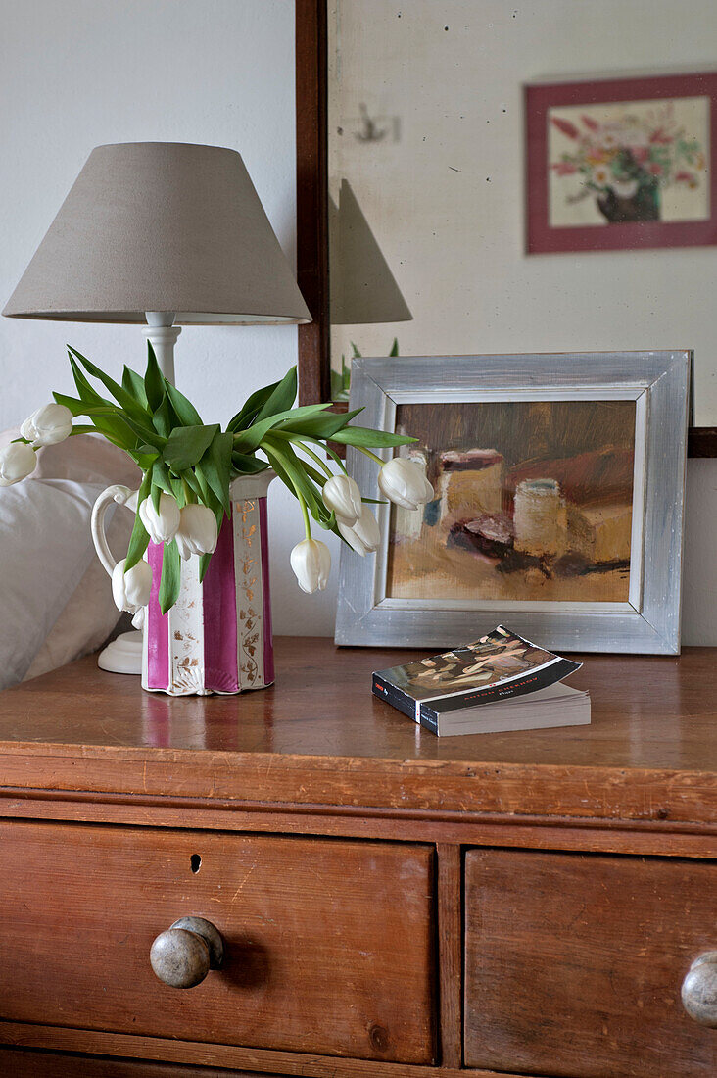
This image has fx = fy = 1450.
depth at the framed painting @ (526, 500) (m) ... 1.49
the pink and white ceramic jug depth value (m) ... 1.31
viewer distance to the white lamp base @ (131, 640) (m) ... 1.44
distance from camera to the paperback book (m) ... 1.23
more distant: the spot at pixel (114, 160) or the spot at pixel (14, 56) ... spot at pixel (14, 56)
